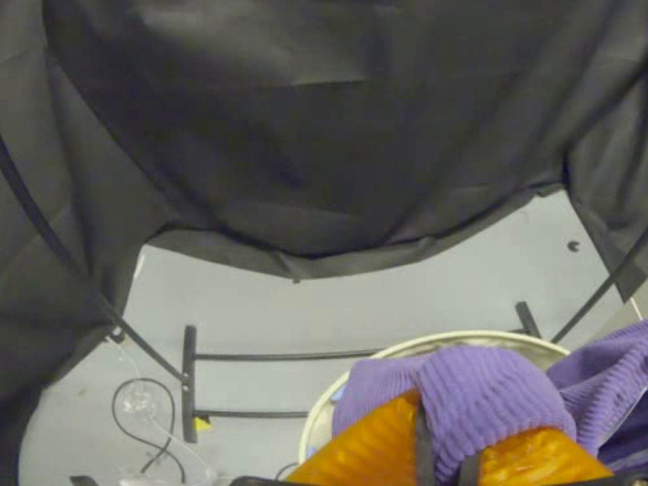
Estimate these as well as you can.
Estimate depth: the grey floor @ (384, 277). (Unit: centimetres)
around 129.4 centimetres
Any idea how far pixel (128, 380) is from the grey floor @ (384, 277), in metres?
around 0.940 metres
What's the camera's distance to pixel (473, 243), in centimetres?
around 130.4 centimetres
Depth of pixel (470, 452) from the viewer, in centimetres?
around 9.2 centimetres
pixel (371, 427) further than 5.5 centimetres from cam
yes
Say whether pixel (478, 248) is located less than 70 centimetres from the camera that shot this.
no
